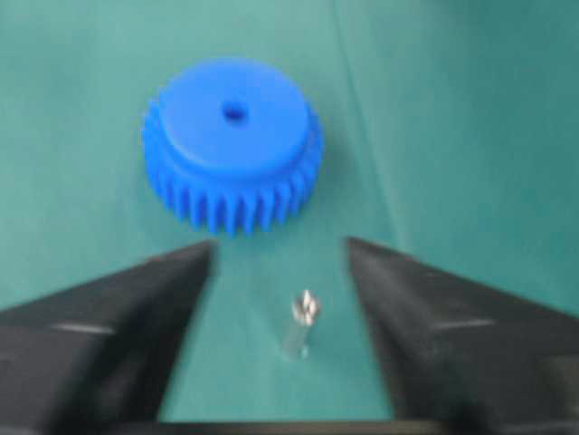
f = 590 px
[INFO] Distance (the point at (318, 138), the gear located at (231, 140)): 47 mm
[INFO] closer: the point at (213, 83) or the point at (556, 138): the point at (213, 83)
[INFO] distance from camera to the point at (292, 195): 276 mm
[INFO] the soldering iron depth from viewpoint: no soldering iron visible
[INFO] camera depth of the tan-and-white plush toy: tan-and-white plush toy not visible
